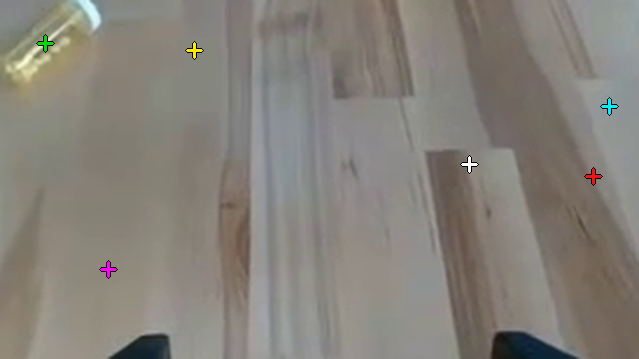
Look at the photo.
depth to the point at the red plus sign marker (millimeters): 378
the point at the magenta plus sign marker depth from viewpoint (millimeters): 340
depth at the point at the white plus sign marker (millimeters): 383
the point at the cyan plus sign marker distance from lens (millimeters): 409
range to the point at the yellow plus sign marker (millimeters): 438
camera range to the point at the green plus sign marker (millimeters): 427
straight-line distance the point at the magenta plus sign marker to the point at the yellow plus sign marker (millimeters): 153
